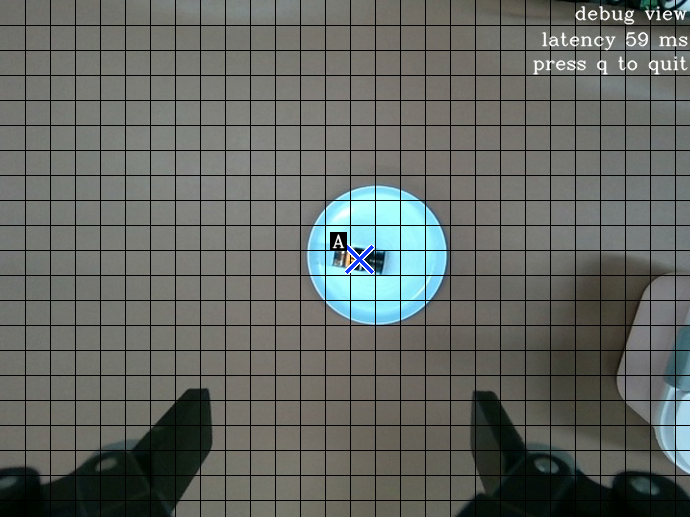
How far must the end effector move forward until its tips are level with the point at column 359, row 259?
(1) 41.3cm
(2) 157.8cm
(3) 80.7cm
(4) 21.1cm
1

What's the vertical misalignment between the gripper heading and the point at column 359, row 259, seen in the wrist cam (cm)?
1.1cm up

